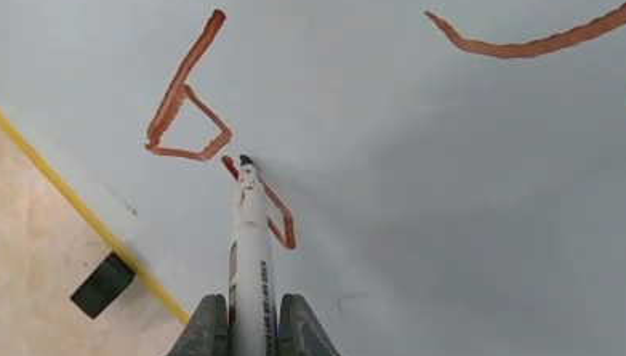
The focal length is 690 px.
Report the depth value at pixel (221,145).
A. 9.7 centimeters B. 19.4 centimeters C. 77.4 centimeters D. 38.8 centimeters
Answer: B
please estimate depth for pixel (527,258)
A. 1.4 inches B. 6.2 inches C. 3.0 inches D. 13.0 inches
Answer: B
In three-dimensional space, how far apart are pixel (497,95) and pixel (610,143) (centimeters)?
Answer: 2.3 centimeters
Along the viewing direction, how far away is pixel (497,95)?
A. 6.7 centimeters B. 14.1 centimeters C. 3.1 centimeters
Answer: B
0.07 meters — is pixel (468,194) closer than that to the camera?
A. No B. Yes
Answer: A
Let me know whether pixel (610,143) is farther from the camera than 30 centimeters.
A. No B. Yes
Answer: A
